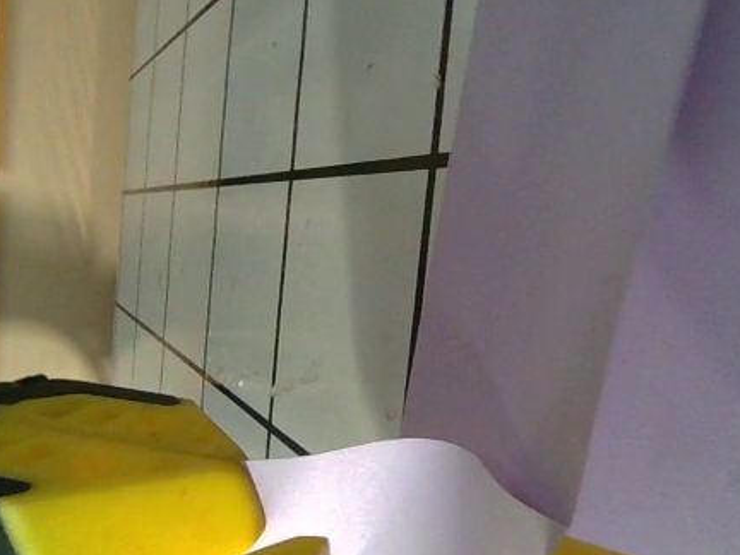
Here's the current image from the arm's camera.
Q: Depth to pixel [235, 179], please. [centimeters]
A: 33.1cm
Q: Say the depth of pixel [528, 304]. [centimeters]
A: 14.4cm
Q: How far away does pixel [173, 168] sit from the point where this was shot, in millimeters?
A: 448mm
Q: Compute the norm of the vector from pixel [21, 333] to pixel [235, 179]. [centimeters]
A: 44.2cm
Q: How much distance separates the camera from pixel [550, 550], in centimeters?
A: 7.8cm
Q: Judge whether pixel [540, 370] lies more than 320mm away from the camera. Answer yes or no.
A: no
